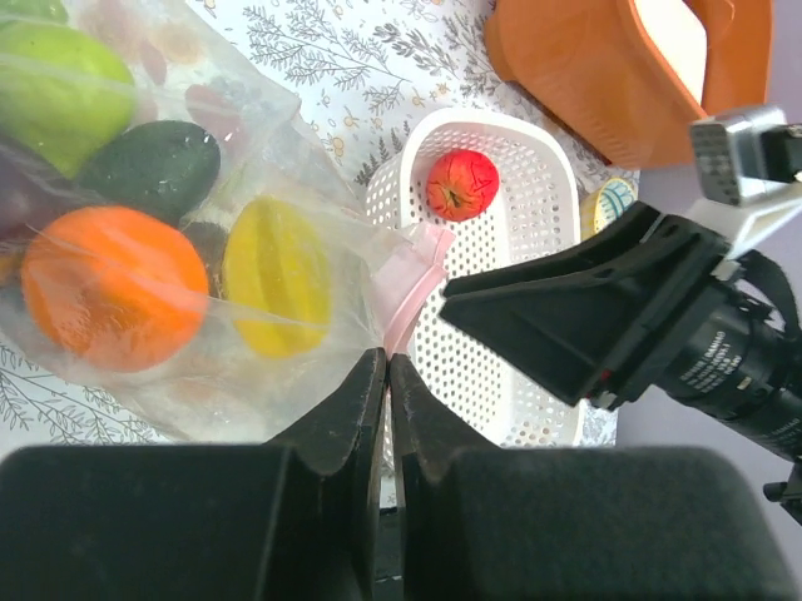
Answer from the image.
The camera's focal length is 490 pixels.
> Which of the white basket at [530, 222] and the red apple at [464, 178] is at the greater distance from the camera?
The white basket
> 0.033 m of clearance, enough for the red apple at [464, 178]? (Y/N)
N
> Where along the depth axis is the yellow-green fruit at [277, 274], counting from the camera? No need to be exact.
Approximately 0.28 m
